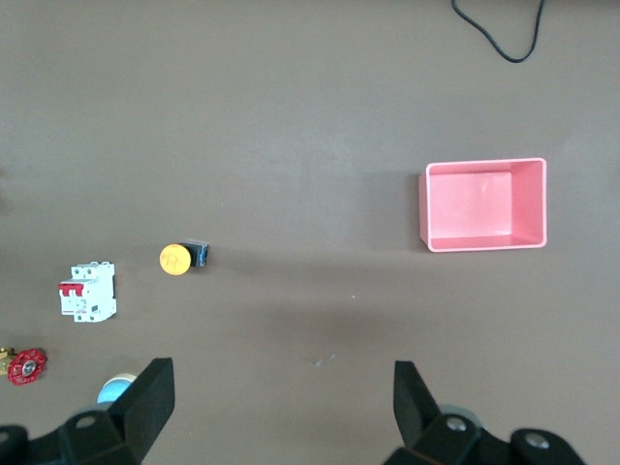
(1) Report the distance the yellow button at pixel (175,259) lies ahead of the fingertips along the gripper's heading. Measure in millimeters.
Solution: Around 299 mm.
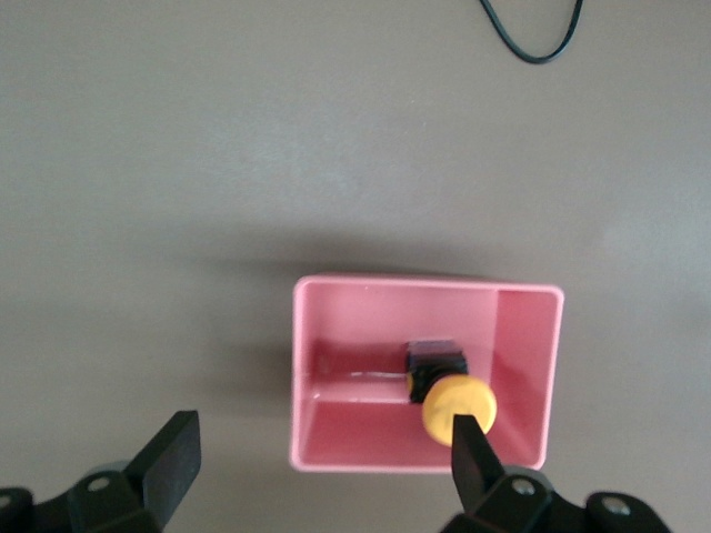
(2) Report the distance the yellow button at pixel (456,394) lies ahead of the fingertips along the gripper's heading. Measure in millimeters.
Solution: Around 57 mm.
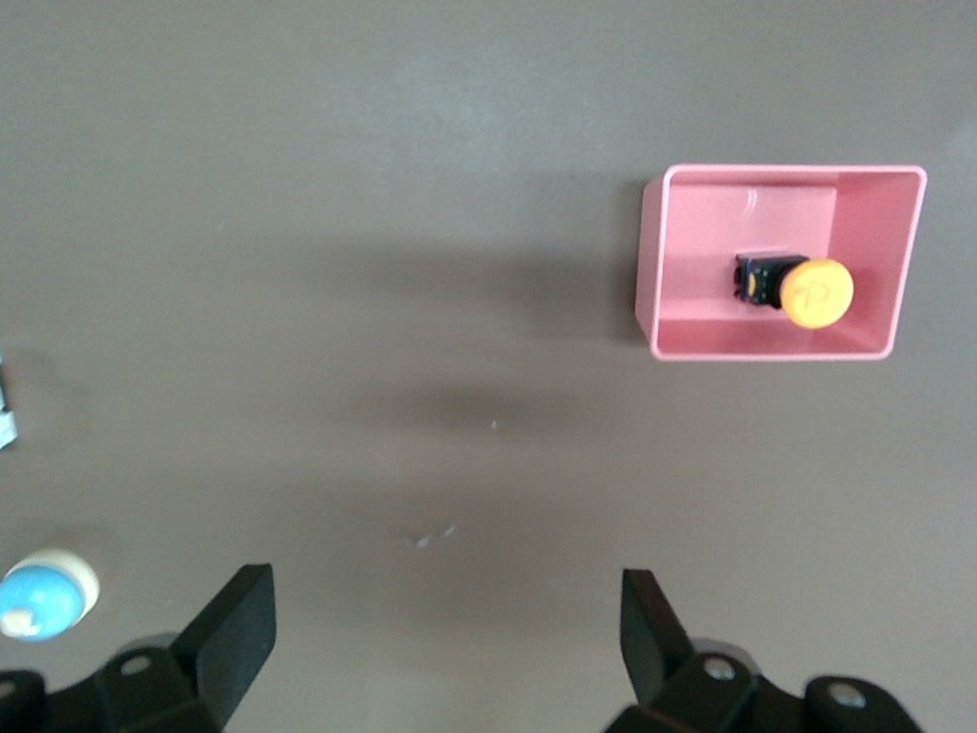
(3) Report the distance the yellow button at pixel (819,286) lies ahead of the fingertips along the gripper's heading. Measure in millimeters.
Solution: Around 168 mm.
